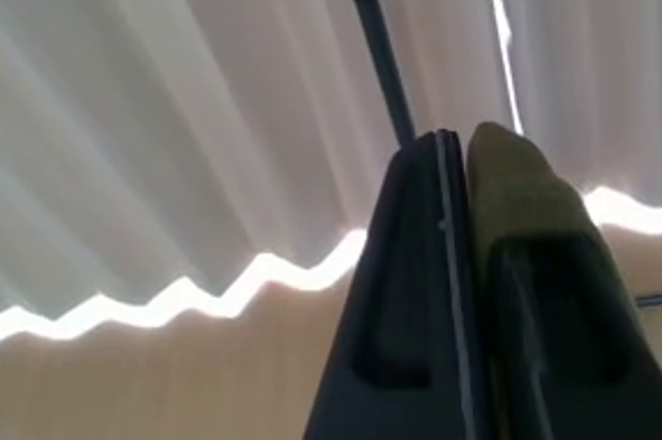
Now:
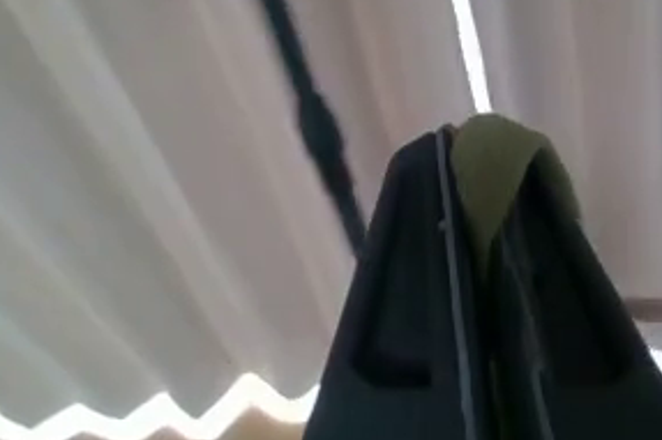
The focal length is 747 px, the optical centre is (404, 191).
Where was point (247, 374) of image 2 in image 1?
[264, 253]
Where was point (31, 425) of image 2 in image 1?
[56, 317]
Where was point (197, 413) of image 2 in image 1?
[218, 292]
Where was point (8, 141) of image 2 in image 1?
[35, 7]
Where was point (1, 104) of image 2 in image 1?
out of view
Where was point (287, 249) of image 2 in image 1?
[303, 119]
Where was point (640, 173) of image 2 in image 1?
[639, 28]
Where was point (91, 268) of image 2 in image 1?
[114, 143]
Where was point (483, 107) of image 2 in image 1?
out of view
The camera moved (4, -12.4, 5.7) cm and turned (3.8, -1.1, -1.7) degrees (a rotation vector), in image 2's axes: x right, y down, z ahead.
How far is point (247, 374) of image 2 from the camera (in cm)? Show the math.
Same point in image 1: (264, 253)
Lens distortion: small
Corrected for the turn = (264, 253) rotated by (-3.8, 1.1, 1.7) degrees = (275, 299)
Shift in y = 299 - 374 = -75 px
Pixels from centre = 299 - 191 = 108 px
Depth = (focal length · move down - pixels from centre · move ahead) / shift = (747 · (-12.4) - 108 · 5.7) / (-75) = (-9262.8 - 615.6) / (-75) = -9878.4 / (-75) = 131.7 cm
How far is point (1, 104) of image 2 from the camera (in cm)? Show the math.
Same point in image 1: out of view, so can't triangulate
Depth by eye ≈ 87.1 cm
